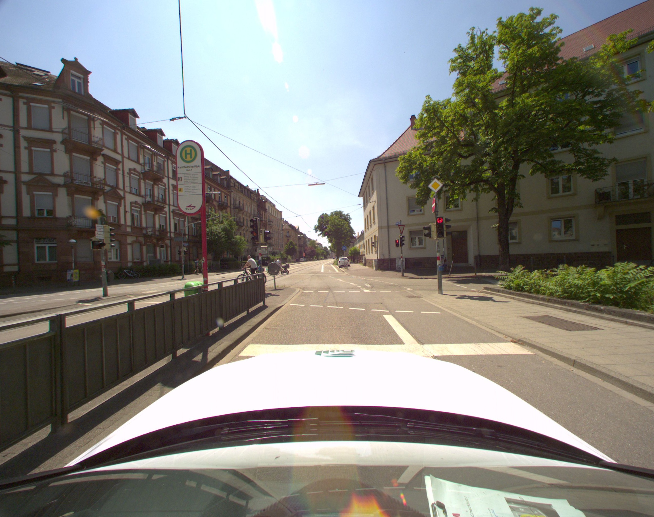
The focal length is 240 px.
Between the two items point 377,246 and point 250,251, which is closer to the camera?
point 377,246

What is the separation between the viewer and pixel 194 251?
38.3 meters

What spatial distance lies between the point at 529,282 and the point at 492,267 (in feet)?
42.0

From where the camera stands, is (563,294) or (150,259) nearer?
(563,294)

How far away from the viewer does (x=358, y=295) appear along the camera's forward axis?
995 cm

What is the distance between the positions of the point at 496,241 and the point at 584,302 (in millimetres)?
15089

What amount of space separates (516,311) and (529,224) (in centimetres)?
1560

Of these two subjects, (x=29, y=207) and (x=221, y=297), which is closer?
(x=221, y=297)

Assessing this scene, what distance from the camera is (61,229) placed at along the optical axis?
20567 mm

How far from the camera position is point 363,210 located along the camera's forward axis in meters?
35.0

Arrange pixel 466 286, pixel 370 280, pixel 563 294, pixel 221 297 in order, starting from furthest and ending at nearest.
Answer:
pixel 370 280, pixel 466 286, pixel 563 294, pixel 221 297

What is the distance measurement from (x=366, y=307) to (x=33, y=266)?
93.1ft

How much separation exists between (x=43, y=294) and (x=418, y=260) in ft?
84.4

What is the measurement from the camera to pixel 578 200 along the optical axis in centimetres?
1628

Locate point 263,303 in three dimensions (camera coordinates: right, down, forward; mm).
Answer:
(-2253, 1511, 8094)

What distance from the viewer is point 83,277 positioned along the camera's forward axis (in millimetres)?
21517

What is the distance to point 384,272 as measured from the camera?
2105cm

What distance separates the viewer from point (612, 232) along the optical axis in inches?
603

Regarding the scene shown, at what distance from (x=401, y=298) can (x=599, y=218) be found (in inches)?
637

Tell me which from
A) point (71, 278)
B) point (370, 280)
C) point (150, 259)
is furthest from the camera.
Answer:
point (150, 259)

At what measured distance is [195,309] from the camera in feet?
13.5

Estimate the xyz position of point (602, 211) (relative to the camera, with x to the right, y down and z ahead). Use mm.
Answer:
(16756, -2751, 15118)

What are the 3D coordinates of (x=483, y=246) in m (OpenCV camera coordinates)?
(12.14, -0.83, 19.60)
